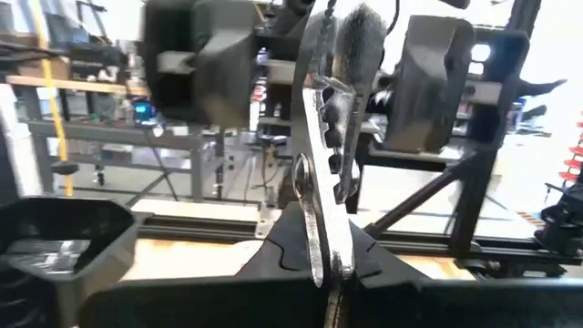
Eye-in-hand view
Say whether pixel (169, 16) sits closer to the lens than the black-handled pliers @ (321, 182) does. (yes/no) No.
Less than 3.9 cm from the camera: is that where pixel (357, 108) is? (yes/no) No.
What's the range from the camera to pixel (33, 103) (centimeters)? Digits only. 207.4
Who is nearer to the camera, pixel (199, 23) or pixel (30, 277)? pixel (199, 23)
How much distance separates the camera from pixel (127, 244) (centimeters)? Digits only. 23.6
How long would a straight line from the black-handled pliers @ (321, 182) to pixel (33, 103) be (centimeters)? Digits only. 276.9
